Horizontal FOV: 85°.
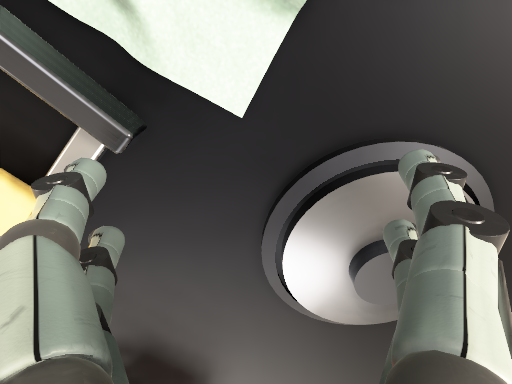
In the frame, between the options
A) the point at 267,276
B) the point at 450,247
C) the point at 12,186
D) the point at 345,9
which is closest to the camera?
the point at 450,247

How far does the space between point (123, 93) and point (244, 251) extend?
5.42 inches

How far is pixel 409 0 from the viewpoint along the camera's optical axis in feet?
0.47

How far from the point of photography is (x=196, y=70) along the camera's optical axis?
15.8 centimetres

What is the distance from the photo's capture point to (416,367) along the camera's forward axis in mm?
41

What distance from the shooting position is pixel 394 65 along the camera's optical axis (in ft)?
0.52

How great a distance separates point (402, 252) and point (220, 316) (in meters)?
0.19

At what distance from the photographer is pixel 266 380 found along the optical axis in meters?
0.30

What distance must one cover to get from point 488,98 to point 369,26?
87mm

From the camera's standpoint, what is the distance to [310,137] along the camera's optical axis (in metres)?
0.18

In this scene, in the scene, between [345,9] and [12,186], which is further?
[12,186]

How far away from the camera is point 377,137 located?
0.18 m

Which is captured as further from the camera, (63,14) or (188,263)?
(188,263)

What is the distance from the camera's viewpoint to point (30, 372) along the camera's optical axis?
0.04 metres

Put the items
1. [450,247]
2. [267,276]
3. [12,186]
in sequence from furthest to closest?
[267,276], [12,186], [450,247]

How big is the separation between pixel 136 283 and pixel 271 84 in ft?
0.63

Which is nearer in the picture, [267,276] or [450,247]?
[450,247]

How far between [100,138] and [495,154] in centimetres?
23.9

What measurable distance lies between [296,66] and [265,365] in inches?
11.26

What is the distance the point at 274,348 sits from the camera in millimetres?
278

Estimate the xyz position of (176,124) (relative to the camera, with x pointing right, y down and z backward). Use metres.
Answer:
(-0.049, -0.042, -0.173)

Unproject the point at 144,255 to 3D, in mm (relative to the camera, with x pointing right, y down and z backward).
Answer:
(-89, 51, -222)

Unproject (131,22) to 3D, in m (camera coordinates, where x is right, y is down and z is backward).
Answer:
(-0.065, -0.088, -0.145)
